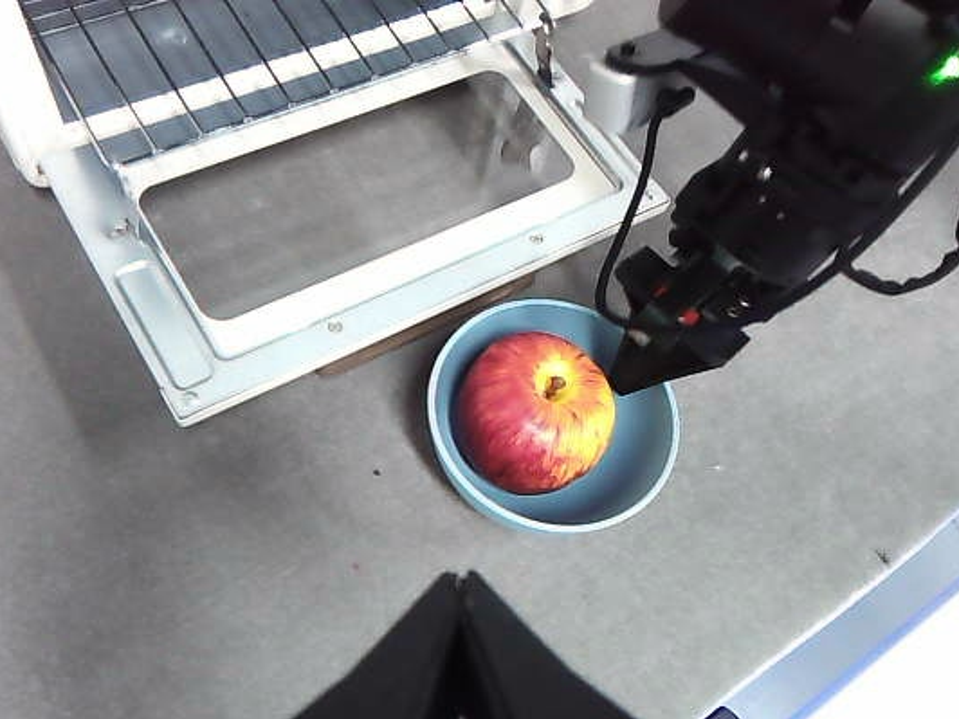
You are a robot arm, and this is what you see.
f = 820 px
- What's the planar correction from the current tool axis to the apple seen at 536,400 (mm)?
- Move the gripper 34 mm to the right and 43 mm down.
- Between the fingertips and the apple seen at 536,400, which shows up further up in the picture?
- In the picture, the apple seen at 536,400 appears further up.
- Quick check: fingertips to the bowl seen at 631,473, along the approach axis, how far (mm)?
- 255 mm ahead.
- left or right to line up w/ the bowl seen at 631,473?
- Right for the bowl seen at 631,473.
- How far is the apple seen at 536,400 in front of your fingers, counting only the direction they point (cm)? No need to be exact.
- Around 24 cm to go.
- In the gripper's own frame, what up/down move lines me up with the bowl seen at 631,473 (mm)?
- For the arm to point straight at the bowl seen at 631,473, its up/down shift in the gripper's own frame is 84 mm down.
